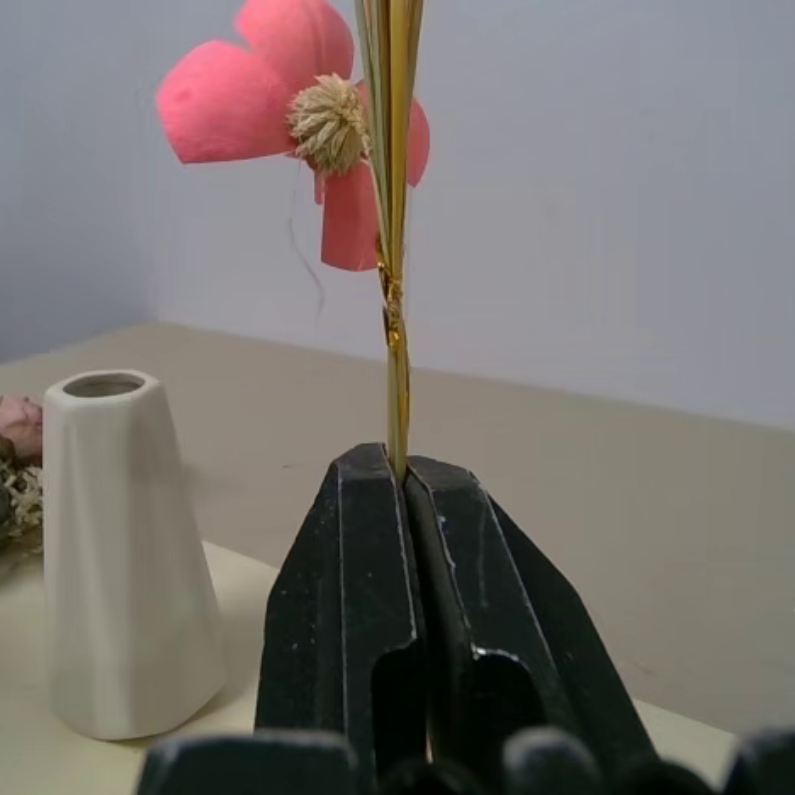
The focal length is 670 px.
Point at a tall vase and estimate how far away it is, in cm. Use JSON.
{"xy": [135, 646], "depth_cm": 25.9}
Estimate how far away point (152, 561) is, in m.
0.256
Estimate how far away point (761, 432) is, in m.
0.591
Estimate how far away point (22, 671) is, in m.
0.313
